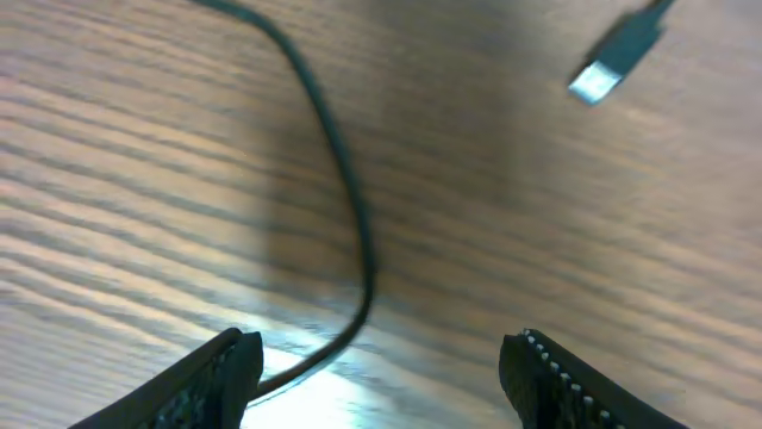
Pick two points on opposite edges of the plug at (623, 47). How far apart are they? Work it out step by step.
Physical size ≈ 1.8 cm
Endpoints: (607, 33), (639, 61)
Size in pixels = √((639 − 607)² + (61 − 33)²) = 43 px
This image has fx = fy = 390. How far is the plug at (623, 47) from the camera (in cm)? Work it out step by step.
Depth = focal length × physical size / size in pixels = 390 × 1.8 / 43 = 16.3 cm
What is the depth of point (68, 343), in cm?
14.3
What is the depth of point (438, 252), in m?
0.15
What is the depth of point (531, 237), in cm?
15.6
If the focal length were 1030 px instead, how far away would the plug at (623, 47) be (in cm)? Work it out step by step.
Depth = focal length × physical size / size in pixels = 1030 × 1.8 / 43 = 43.1 cm
